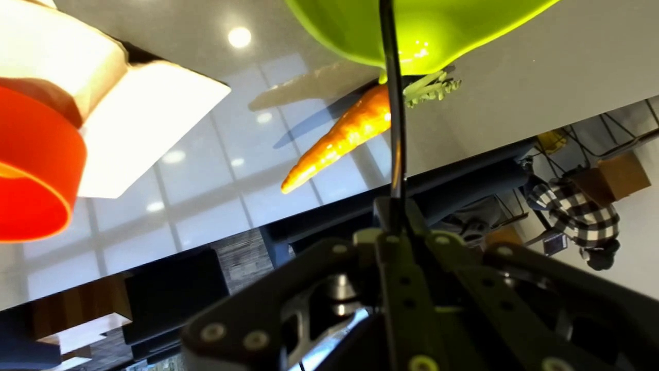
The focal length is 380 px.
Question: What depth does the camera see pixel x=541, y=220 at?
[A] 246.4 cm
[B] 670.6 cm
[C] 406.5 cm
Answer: C

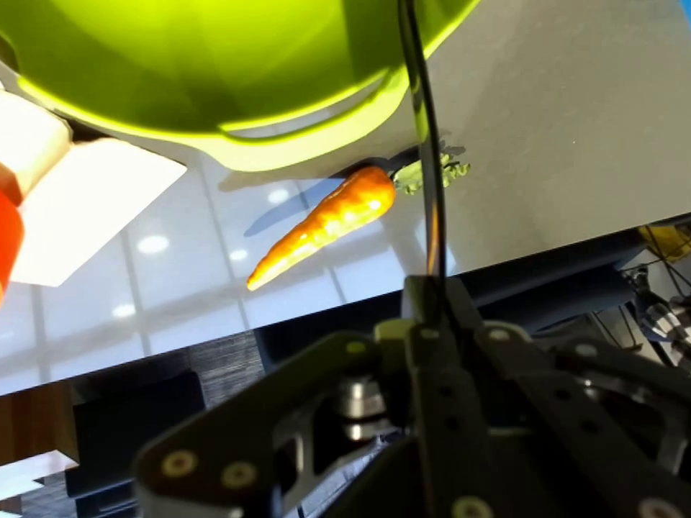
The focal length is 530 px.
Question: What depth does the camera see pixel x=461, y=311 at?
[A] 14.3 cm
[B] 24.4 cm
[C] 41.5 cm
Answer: A

